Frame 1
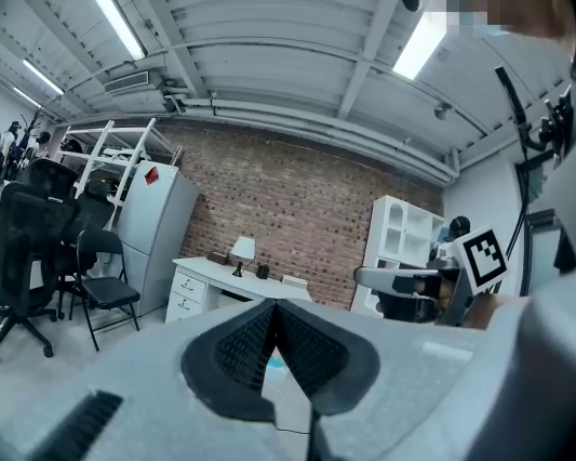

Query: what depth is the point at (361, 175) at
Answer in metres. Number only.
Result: 2.06
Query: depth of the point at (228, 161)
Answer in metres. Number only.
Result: 1.93
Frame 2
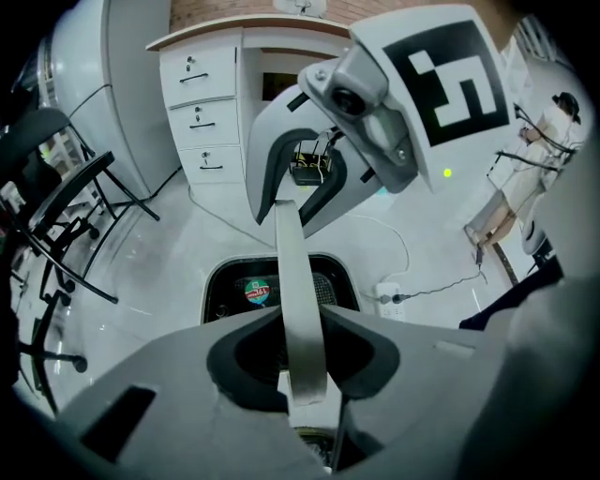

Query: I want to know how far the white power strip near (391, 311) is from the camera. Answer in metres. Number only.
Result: 0.43
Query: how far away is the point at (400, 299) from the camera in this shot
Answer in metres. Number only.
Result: 0.43
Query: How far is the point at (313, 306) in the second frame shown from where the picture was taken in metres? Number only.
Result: 0.09
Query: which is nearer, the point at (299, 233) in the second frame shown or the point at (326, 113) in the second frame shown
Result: point at (326, 113) in the second frame shown
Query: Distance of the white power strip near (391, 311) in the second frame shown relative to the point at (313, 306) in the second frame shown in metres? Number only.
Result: 0.53
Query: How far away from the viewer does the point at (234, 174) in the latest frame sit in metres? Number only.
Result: 0.62
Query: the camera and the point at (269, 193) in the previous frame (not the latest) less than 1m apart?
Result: Nope
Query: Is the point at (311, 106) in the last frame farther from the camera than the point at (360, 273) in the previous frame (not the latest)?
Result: Nope
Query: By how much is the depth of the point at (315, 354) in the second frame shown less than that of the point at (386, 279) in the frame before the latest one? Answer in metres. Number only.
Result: 0.11
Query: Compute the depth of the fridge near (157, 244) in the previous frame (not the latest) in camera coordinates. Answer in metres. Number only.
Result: 1.26
